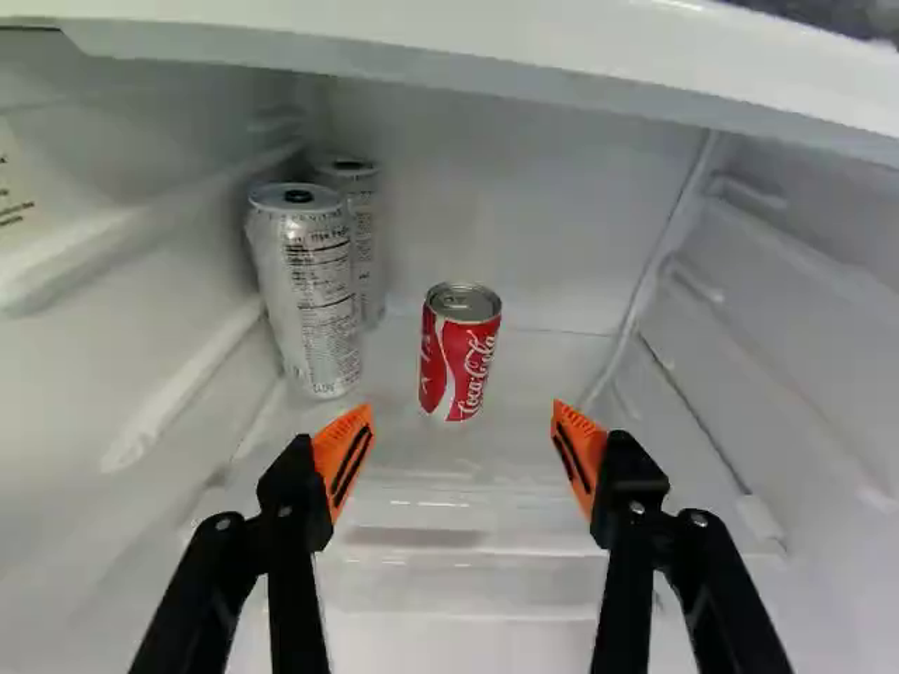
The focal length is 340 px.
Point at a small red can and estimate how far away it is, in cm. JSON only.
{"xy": [460, 316], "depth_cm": 22.2}
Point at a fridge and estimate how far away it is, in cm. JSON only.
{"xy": [666, 179], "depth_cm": 32.3}
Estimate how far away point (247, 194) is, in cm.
21.9
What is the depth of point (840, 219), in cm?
20.9
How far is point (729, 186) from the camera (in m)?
0.297
